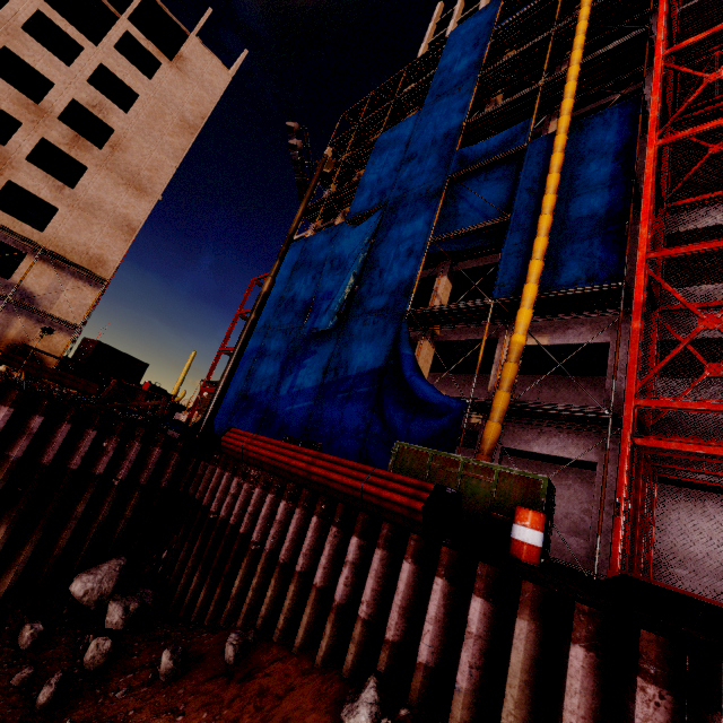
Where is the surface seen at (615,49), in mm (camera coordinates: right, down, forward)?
(10633, -13096, 15156)

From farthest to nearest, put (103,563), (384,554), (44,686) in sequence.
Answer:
(103,563) > (44,686) > (384,554)

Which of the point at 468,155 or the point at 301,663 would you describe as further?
the point at 468,155

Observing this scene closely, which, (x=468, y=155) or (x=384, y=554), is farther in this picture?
(x=468, y=155)

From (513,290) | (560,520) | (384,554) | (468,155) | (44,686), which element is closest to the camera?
(384,554)

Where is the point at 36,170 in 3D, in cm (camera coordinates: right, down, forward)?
(-2278, -1343, 2536)

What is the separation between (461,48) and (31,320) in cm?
3464

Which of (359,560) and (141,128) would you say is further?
(141,128)

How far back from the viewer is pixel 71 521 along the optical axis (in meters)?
7.93

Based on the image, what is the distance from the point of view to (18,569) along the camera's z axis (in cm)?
734

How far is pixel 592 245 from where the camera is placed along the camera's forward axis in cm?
1167

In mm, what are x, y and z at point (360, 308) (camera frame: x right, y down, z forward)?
(-29, -2711, 18656)

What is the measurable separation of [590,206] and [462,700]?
14.1 metres

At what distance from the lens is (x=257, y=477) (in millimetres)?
7996

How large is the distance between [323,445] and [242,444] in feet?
24.1

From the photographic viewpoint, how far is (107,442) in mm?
8453

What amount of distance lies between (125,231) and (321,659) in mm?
33648

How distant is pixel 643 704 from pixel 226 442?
8969 millimetres

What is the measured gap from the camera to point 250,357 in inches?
981

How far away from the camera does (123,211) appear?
28969 mm

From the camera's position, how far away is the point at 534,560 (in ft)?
21.3

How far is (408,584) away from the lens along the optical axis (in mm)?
4660

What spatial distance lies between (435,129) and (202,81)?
25394 mm
